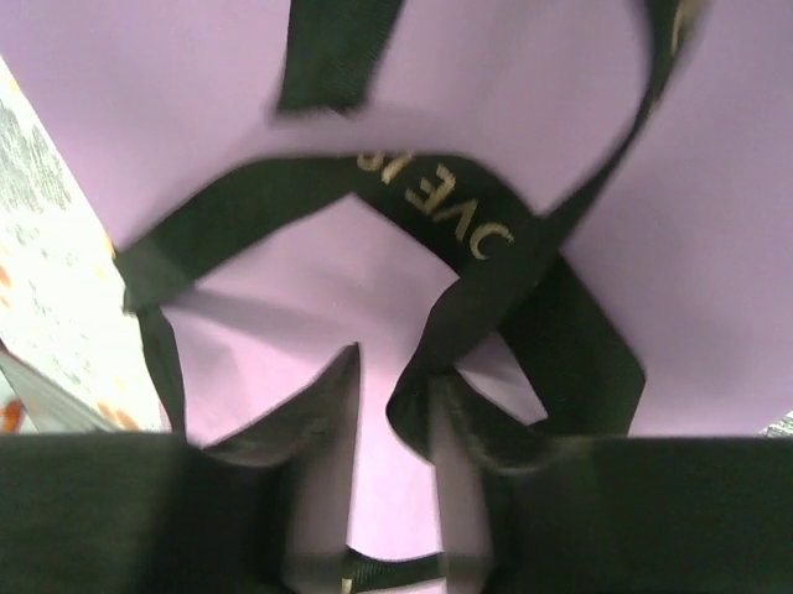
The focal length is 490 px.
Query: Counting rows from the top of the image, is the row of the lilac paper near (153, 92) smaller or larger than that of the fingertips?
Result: The row number is smaller for the lilac paper near (153, 92).
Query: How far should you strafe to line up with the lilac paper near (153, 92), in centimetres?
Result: My estimate is 6.7 centimeters left.
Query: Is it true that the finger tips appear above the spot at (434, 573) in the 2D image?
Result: Yes.
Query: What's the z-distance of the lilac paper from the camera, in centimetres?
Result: 13.4 centimeters from the camera.
